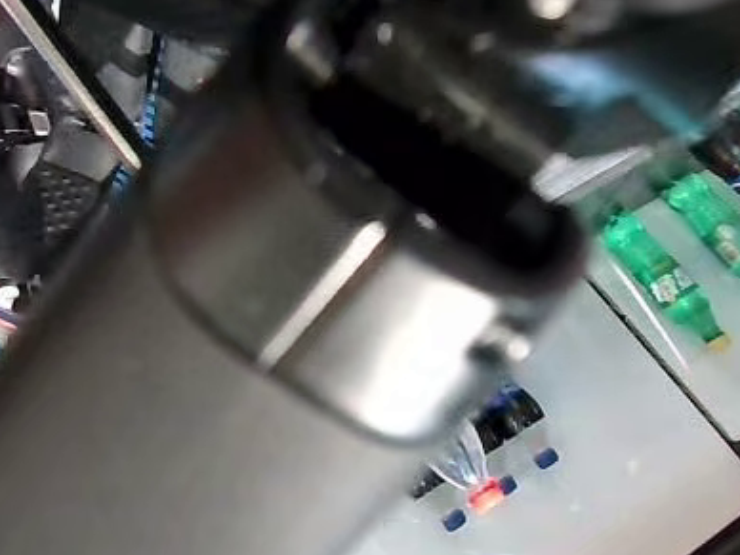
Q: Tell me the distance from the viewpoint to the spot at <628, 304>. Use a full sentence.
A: Measured from the camera, the spot at <628, 304> is 84.6 centimeters away.
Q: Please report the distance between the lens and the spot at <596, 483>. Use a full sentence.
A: Looking through the camera, the spot at <596, 483> is about 73.9 centimeters away.
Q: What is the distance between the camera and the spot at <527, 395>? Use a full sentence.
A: The spot at <527, 395> sits 74.1 centimeters from the camera.
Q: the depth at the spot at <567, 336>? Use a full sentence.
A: Measured from the camera, the spot at <567, 336> is 82.2 centimeters away.
